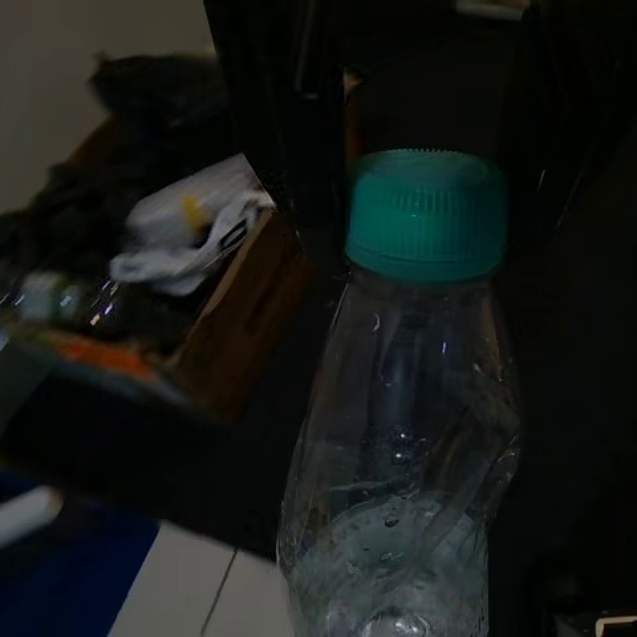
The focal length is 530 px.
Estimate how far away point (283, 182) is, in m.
0.08
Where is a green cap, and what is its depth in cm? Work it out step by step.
Location: (429, 209)
Opposite edges: (351, 216), (506, 216)
Span in pixels = 506 − 351 = 155 px
True span ≈ 2.5 cm
Depth = focal length × true span / span in pixels = 530 × 2.5 / 155 = 8.5 cm
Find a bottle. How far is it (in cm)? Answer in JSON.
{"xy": [405, 463], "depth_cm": 11.0}
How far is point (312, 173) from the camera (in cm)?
7.6
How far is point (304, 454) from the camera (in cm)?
12.1
